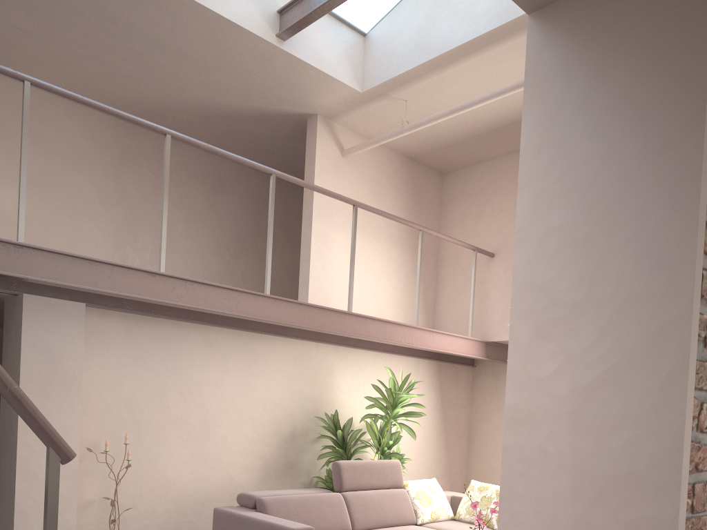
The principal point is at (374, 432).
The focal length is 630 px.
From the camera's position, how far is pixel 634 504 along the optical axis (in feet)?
3.90

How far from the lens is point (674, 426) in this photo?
1139 mm

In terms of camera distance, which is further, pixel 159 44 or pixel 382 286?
pixel 382 286

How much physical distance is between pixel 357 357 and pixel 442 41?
2.89 m

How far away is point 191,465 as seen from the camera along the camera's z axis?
5272 millimetres

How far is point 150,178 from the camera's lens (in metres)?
6.73

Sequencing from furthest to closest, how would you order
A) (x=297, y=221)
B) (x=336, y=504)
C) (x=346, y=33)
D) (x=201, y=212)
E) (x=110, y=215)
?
1. (x=297, y=221)
2. (x=201, y=212)
3. (x=110, y=215)
4. (x=346, y=33)
5. (x=336, y=504)

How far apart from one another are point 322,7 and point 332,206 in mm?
1898

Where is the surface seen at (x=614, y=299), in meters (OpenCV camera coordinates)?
(0.47, -0.26, 1.22)

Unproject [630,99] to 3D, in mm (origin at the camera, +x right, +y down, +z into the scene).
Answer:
(495, -645, 1210)

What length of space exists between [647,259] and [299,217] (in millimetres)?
7529

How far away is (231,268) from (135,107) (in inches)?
75.6

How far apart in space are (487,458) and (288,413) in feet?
9.44

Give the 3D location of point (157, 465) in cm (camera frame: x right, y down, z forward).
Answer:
(-175, 27, 506)

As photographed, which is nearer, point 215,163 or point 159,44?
point 159,44

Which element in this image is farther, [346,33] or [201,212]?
[201,212]

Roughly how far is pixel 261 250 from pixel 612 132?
22.9ft

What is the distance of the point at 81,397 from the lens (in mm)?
4440

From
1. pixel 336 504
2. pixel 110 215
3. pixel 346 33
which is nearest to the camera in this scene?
pixel 336 504

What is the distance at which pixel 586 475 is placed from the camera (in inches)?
49.5

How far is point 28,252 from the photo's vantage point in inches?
145

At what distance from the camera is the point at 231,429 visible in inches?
217

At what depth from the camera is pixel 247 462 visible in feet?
18.6
